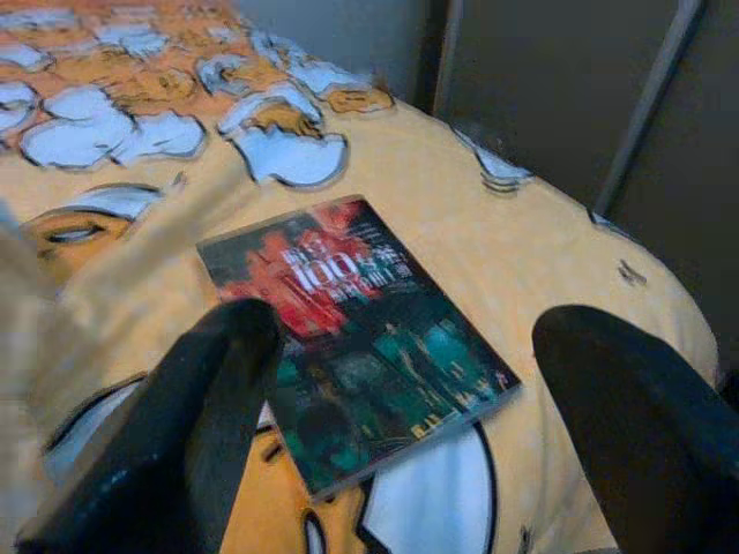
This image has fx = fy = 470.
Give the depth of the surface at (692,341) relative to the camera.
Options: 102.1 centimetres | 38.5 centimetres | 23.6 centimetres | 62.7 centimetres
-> 38.5 centimetres
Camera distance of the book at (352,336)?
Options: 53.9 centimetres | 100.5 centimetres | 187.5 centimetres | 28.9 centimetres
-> 28.9 centimetres
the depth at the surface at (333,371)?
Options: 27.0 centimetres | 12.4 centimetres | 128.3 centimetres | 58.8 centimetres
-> 27.0 centimetres
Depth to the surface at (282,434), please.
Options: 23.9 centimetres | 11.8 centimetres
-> 23.9 centimetres
